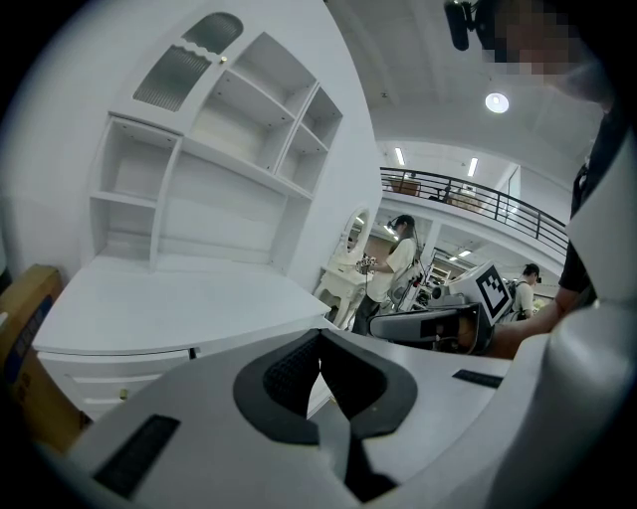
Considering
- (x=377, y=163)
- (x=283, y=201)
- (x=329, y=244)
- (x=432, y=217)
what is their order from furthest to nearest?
(x=432, y=217) → (x=377, y=163) → (x=329, y=244) → (x=283, y=201)

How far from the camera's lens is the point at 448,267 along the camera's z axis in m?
3.396

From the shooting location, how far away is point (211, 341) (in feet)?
0.977

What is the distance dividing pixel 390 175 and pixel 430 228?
76.81 inches

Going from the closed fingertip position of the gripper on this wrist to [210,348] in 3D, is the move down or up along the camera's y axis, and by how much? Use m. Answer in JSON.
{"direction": "down", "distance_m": 0.195}

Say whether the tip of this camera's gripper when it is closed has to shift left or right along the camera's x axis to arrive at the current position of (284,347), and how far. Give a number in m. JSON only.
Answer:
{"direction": "left", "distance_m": 0.026}

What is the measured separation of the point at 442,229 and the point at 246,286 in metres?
4.358

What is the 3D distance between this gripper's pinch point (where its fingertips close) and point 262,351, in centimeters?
5.6

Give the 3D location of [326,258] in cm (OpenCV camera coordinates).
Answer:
(10.7, 4.1, 165.0)

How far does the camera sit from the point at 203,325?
1.068ft

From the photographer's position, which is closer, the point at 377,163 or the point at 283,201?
the point at 283,201

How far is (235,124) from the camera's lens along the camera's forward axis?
1.890 feet

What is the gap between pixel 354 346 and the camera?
0.074 meters

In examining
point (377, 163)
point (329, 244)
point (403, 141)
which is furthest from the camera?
point (403, 141)

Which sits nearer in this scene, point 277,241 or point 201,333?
point 201,333

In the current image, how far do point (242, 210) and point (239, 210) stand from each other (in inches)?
0.70

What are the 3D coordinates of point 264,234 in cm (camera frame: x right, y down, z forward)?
(-35.3, -14.1, 96.8)

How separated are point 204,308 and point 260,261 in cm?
64.0

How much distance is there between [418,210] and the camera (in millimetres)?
3276

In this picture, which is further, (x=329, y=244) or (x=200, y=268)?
(x=329, y=244)

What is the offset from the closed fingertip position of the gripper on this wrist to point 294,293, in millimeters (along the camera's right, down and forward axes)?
(-126, 145, 643)

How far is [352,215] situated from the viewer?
1.715 metres

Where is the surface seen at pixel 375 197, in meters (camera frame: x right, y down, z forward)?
(0.860, -0.856, 2.055)

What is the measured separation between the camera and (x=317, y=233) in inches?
53.22

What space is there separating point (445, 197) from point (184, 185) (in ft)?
15.971

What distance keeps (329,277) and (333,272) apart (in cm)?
7.7

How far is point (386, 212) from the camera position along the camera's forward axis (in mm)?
3911
